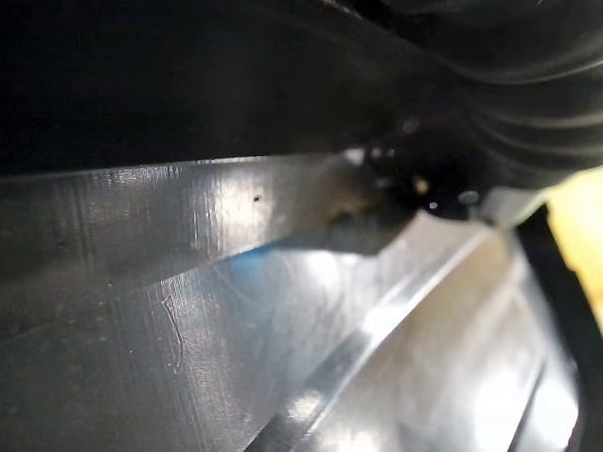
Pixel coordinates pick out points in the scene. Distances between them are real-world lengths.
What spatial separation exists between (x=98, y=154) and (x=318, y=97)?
1.87 inches

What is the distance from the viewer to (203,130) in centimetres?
6.5

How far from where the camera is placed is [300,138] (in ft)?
0.259

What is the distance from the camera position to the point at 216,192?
0.068 metres

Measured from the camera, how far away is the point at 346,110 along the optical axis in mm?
76

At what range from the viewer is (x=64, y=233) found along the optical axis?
5.1 centimetres

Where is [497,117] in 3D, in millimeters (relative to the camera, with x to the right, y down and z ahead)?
(44, -24, 64)

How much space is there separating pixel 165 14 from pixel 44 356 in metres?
0.060

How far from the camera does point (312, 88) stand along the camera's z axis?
0.068m

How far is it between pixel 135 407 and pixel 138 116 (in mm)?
55

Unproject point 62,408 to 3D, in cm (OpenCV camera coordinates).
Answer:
(-3.9, 3.0, 4.8)

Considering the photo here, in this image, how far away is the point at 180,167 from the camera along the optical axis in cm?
6.3

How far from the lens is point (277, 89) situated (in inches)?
2.57

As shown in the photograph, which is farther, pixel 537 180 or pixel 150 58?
pixel 537 180

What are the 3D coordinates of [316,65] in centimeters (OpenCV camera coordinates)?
(0.3, -3.4, 6.2)

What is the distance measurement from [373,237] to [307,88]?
0.059 meters

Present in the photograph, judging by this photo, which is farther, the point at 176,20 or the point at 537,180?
the point at 537,180

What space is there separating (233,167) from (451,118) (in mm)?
55

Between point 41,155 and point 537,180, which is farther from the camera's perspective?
point 537,180

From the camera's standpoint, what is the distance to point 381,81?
6.8 centimetres
